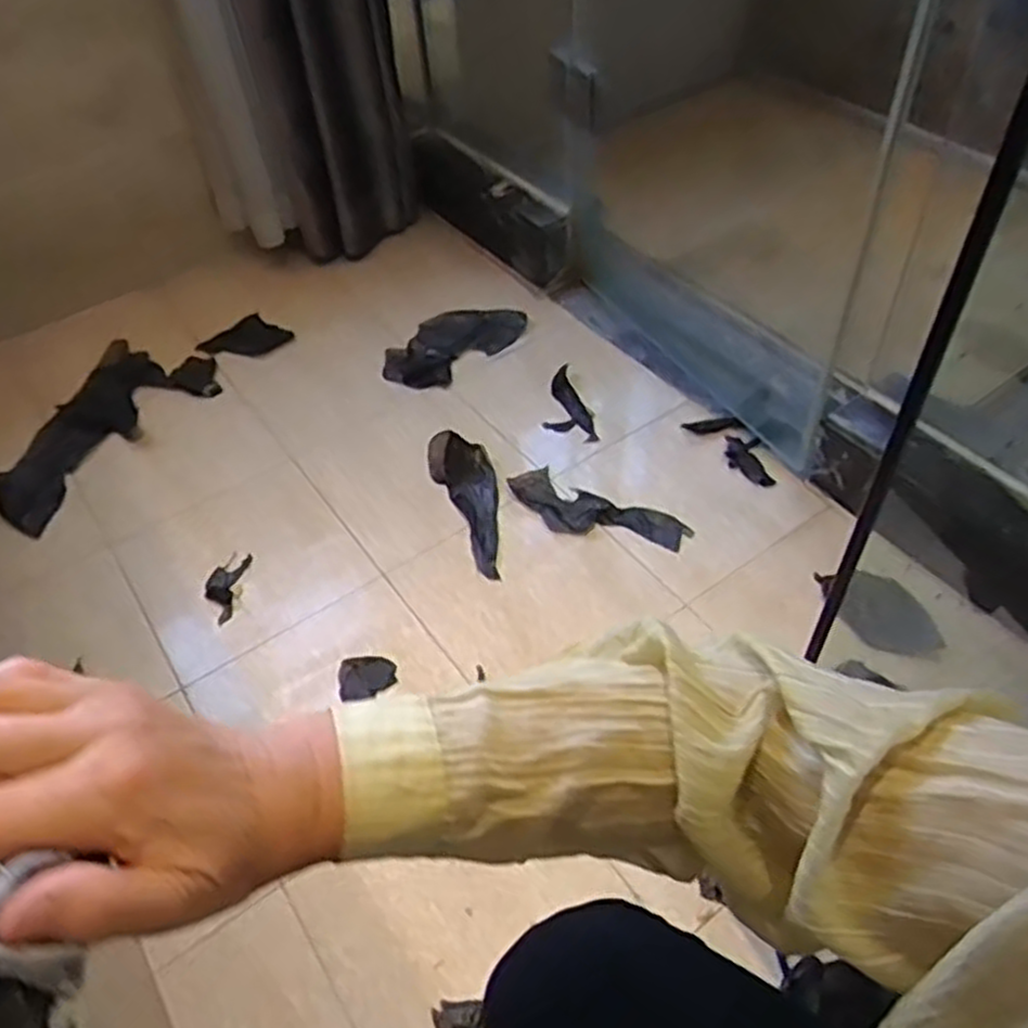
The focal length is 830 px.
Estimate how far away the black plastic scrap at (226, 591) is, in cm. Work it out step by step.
Edges: (246, 554), (220, 625)
Actual size ≈ 10.2 cm
Size in the image = √((246 - 220)² + (625 - 554)²) = 76 px
Depth = focal length × actual size / size in the image = 830 × 10.2 / 76 = 111.4 cm
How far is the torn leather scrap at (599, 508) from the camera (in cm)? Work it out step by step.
Edges: (506, 481), (680, 549)
Actual size ≈ 26.6 cm
Size in the image = √((680 - 506)² + (549 - 481)²) = 187 px
Depth = focal length × actual size / size in the image = 830 × 26.6 / 187 = 118.1 cm
